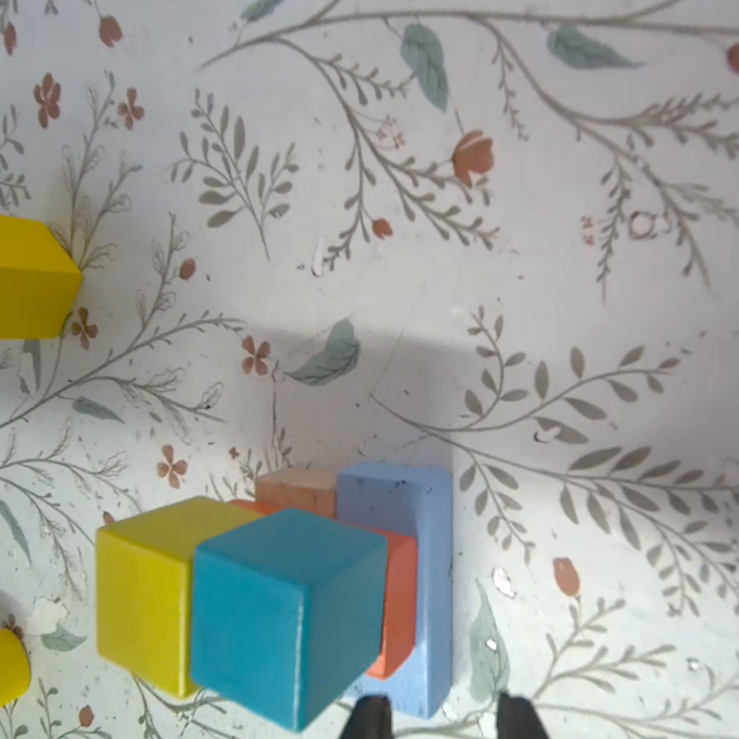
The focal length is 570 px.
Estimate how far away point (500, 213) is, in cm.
14.2
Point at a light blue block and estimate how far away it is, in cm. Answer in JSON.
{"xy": [290, 577], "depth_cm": 10.5}
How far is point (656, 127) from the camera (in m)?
0.126
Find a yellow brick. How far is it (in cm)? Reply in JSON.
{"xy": [3, 268], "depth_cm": 18.6}
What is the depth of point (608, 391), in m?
0.135
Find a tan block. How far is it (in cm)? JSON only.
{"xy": [301, 486], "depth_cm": 15.9}
